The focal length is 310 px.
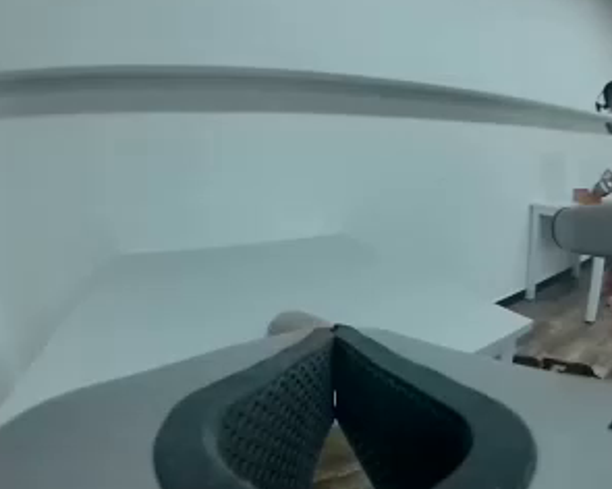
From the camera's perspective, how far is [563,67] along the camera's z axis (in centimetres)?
174.9

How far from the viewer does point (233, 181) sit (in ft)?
4.45

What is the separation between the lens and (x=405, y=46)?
1.30m

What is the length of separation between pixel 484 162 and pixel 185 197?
1.79 metres

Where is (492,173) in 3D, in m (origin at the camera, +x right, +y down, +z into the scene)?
(1.249, -0.437, 1.851)

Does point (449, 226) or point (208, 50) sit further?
point (449, 226)

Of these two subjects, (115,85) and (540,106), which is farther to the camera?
(540,106)

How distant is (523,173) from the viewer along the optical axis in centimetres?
195.9

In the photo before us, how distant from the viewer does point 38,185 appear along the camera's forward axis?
109.9cm

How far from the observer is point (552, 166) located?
206.8 cm

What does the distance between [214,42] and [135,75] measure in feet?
1.20

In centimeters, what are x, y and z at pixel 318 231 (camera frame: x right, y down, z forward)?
(6.1, -6.4, 154.4)

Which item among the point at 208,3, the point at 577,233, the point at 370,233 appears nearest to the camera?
the point at 577,233

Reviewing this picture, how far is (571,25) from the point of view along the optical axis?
1.72 metres

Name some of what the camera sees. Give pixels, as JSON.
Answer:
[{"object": "case", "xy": [295, 322]}]

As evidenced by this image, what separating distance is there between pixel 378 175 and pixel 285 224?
1.824 ft

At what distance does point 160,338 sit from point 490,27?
225.5cm

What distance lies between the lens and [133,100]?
113.6 cm
